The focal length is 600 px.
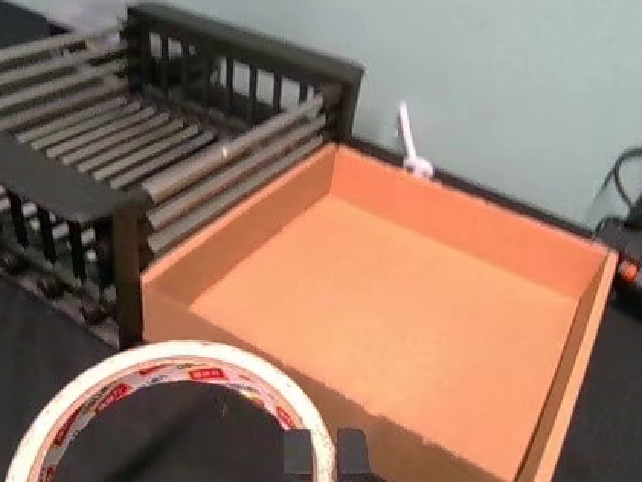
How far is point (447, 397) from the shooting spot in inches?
11.83

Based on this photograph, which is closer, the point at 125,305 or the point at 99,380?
the point at 99,380

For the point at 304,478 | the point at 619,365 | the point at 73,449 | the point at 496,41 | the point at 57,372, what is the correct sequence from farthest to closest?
the point at 496,41, the point at 619,365, the point at 57,372, the point at 73,449, the point at 304,478

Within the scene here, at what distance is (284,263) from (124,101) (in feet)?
0.80

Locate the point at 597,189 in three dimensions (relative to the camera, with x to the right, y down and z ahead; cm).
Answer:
(20.9, -3.9, 46.1)

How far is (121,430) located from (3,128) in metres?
0.27

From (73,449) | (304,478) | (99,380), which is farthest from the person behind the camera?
(73,449)

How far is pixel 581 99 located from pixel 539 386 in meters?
0.23

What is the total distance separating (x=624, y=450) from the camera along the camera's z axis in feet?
0.94

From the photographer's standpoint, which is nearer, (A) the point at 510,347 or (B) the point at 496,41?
(A) the point at 510,347

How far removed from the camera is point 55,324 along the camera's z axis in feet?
1.01

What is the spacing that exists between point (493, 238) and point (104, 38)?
342 mm

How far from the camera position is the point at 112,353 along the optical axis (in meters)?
0.30

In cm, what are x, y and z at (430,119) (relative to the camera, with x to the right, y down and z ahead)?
(9.2, -10.1, 50.9)

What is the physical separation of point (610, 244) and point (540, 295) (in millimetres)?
52

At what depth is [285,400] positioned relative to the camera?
0.18 m

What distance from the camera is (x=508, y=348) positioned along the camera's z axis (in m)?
0.34

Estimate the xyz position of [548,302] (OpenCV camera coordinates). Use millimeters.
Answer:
(142, 39, 377)

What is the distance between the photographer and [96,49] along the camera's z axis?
0.47m

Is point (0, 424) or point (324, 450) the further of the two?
point (0, 424)

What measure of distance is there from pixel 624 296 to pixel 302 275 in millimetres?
200

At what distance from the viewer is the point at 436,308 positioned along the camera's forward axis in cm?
35.7

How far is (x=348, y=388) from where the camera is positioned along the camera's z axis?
29.8 centimetres
